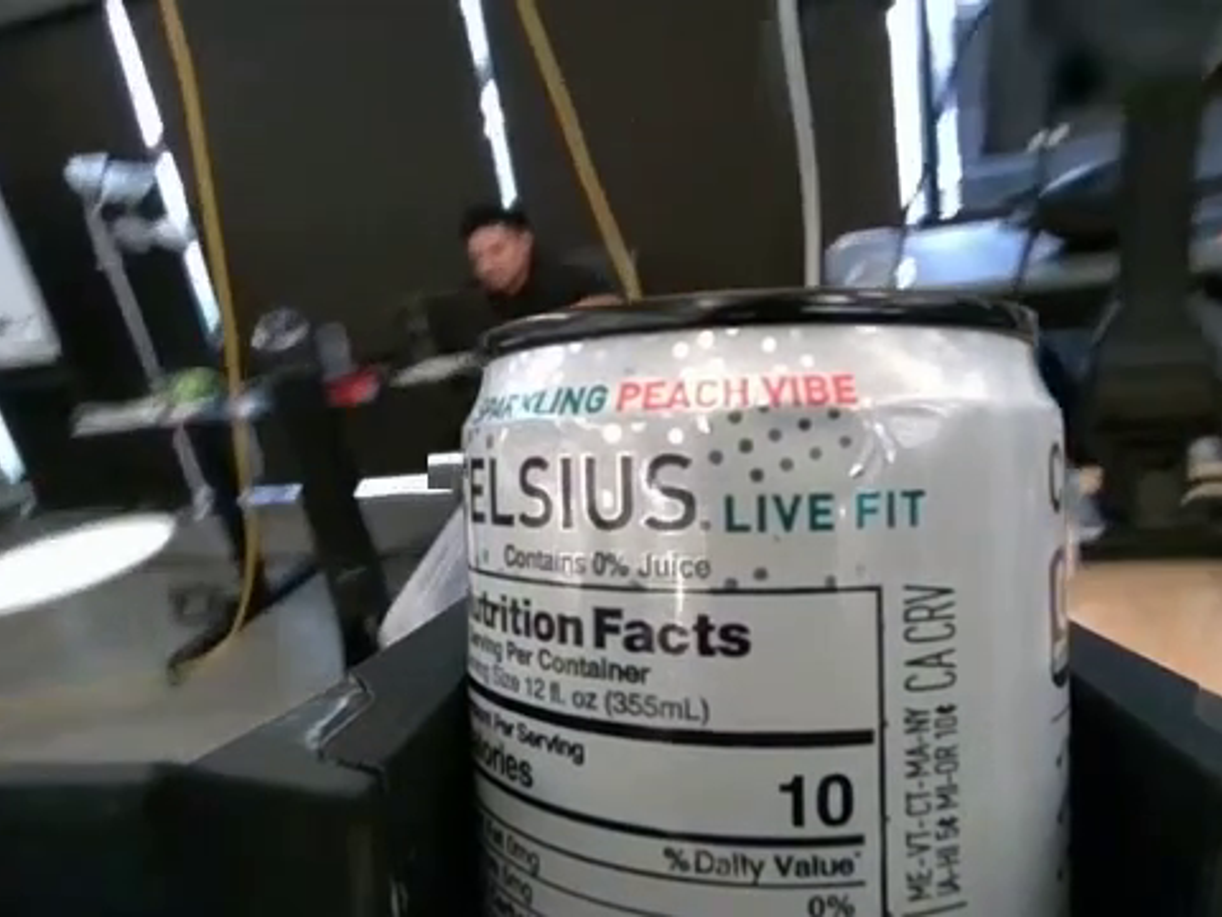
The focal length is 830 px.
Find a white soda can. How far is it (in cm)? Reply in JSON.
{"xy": [759, 538], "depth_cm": 6.3}
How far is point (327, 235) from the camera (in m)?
3.19
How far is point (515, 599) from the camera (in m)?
0.07
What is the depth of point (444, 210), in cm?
306.4
